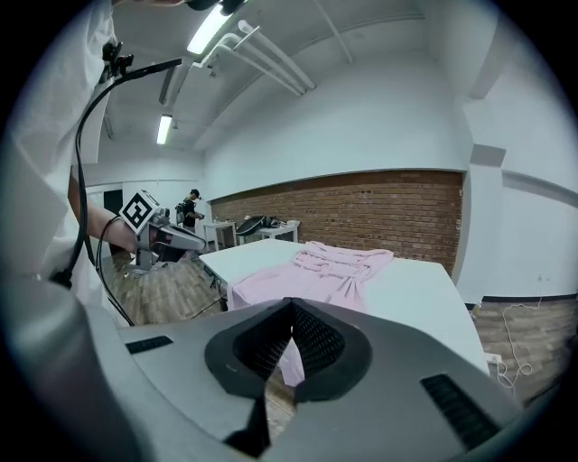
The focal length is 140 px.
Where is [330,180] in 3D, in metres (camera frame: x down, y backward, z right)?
(-0.686, -1.671, 0.500)

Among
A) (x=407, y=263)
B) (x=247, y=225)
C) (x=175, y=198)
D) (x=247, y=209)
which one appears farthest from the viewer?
(x=175, y=198)

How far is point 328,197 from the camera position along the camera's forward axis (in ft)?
5.71

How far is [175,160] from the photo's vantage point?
119.99 inches

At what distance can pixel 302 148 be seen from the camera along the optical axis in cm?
168.5

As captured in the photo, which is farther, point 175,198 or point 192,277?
point 175,198

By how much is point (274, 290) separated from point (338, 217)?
1.50m

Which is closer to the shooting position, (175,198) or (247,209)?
(247,209)

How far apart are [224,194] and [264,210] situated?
1.41m

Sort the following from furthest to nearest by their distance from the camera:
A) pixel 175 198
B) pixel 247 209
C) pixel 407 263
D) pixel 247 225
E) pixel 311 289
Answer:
pixel 175 198 → pixel 247 209 → pixel 247 225 → pixel 407 263 → pixel 311 289

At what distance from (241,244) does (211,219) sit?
2.76m

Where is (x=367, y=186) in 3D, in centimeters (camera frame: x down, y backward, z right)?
(-54.0, -142.5, 86.5)

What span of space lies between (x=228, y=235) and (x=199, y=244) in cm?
353.1

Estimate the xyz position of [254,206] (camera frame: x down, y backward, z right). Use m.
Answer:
(-0.539, -2.668, -0.765)

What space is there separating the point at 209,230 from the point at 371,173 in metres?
3.90

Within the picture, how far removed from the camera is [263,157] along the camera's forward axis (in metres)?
2.13

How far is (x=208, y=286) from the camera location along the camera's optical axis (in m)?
1.72

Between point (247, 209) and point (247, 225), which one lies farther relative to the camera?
point (247, 209)

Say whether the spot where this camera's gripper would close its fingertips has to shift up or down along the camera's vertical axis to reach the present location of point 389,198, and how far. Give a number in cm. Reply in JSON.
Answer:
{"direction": "up", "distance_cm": 43.8}

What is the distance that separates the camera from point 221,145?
2932mm

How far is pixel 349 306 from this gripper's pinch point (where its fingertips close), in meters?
0.29

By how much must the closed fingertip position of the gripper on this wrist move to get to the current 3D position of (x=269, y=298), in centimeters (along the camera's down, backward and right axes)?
(13.5, -26.3, -5.8)

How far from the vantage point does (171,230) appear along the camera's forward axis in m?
0.23

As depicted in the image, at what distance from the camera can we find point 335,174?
1540 mm

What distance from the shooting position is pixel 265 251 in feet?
2.71

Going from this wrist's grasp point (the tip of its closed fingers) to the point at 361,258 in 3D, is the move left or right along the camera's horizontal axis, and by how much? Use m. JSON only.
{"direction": "right", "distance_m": 0.338}

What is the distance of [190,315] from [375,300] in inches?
66.77
